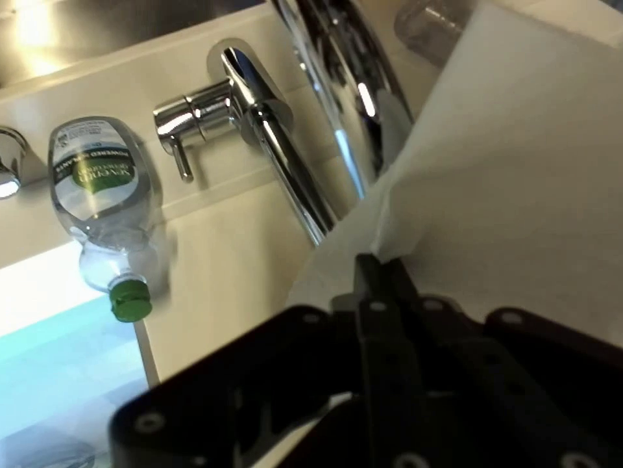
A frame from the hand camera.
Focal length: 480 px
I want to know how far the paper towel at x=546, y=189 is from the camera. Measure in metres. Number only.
0.169
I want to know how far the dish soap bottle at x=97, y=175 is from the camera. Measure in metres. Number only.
0.420
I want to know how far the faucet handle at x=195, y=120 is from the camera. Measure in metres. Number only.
0.446
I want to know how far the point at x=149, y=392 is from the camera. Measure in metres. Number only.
0.091
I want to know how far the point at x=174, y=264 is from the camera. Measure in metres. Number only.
0.464
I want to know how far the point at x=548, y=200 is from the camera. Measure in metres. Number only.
0.170
